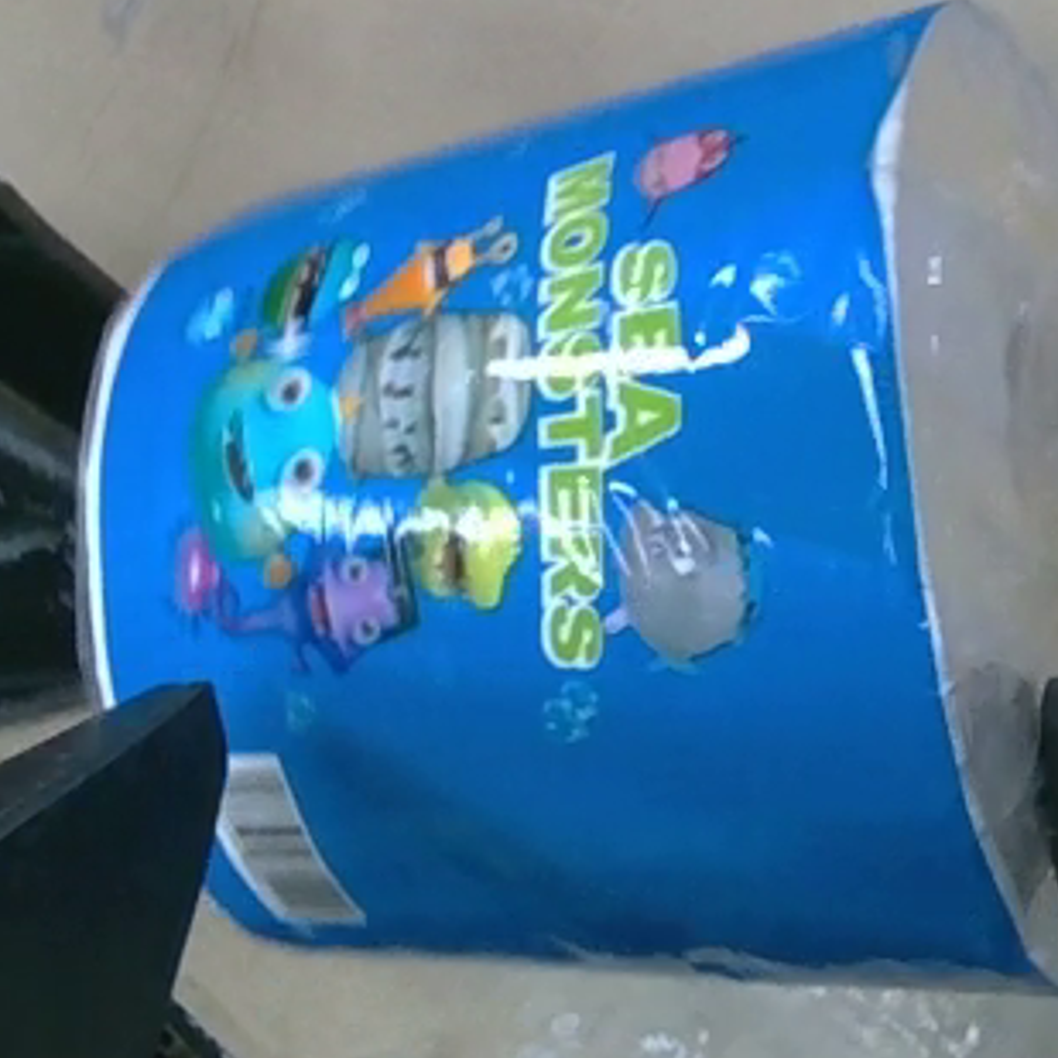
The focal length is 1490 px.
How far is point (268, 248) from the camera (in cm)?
17.8
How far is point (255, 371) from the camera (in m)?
0.168
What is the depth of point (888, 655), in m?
0.130
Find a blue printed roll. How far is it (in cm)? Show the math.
Pixel: (508, 487)
Endpoints: (569, 958), (582, 115)
Apparent size = √((582 − 569)² + (958 − 115)²) = 843 px
Physical size ≈ 8.8 cm
Depth = focal length × physical size / apparent size = 1490 × 8.8 / 843 = 15.6 cm
